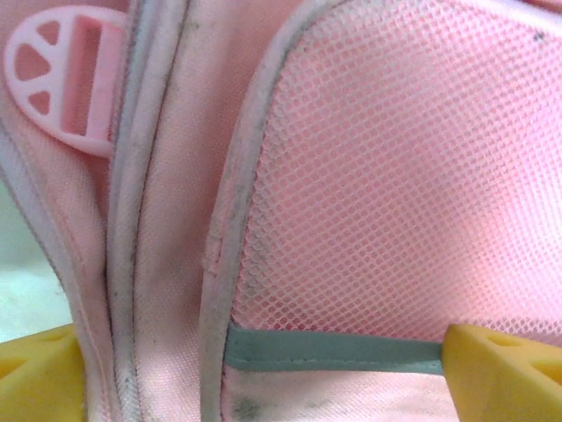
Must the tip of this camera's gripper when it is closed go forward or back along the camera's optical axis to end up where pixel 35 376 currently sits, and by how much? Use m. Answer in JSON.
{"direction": "back", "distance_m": 0.028}

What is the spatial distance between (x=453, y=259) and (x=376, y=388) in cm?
4.2

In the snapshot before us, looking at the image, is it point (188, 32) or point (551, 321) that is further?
point (551, 321)

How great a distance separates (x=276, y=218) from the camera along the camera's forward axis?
0.080 metres

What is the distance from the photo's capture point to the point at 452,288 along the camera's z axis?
0.299 feet

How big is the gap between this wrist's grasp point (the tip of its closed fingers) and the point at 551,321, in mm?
76

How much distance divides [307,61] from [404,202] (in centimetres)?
4.0

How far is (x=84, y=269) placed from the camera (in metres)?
0.078

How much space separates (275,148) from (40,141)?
53 millimetres

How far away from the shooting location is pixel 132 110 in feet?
0.248

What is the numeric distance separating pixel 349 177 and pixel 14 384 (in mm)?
78

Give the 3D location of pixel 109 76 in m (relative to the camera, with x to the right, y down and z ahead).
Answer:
(-0.038, -0.031, 0.078)

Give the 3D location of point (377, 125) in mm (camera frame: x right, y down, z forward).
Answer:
(23, -20, 79)

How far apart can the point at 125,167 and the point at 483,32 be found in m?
0.085

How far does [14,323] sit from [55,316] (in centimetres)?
1.3

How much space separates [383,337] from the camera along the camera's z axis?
0.304 feet

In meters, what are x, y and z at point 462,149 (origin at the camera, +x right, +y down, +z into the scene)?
(0.045, -0.016, 0.082)

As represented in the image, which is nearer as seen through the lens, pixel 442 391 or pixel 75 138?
pixel 75 138

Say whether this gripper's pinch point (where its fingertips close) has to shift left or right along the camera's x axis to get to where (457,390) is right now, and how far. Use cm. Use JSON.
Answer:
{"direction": "right", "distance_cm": 4.6}

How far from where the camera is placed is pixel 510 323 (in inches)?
3.72

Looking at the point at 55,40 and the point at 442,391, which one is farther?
the point at 442,391

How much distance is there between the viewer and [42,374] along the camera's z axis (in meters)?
0.068

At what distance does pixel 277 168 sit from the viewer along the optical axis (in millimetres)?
77

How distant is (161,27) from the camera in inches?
2.83

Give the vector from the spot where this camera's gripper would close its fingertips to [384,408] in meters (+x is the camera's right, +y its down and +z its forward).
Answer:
(0.031, 0.022, 0.005)
